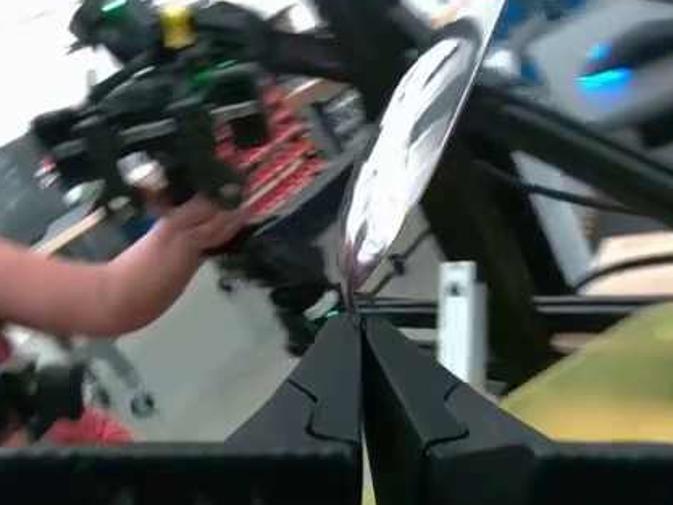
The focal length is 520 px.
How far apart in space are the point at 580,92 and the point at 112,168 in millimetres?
522

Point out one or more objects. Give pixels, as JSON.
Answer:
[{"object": "spoon", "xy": [407, 134]}]

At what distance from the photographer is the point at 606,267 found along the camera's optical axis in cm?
40.7

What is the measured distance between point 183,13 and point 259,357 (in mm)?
2031

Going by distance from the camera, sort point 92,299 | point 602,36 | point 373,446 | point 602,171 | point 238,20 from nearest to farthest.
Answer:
point 373,446
point 602,171
point 238,20
point 92,299
point 602,36

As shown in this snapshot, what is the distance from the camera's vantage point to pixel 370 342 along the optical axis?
0.09 m

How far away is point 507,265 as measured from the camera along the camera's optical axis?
328 mm

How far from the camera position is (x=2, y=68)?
3085 millimetres

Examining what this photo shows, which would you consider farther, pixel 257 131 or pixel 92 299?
pixel 92 299

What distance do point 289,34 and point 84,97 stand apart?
0.21 m

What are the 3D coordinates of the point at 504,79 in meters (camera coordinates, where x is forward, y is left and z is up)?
(0.266, -0.084, 0.087)

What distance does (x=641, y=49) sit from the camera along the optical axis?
1.970 feet

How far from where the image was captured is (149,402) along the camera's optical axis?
8.065 feet

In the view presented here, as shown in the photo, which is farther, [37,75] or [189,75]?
[37,75]

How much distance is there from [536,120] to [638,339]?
0.419 ft

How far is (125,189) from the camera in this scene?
0.41m

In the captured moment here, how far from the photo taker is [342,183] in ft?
1.80

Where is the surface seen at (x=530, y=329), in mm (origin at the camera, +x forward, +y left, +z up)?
(340, -123, -49)
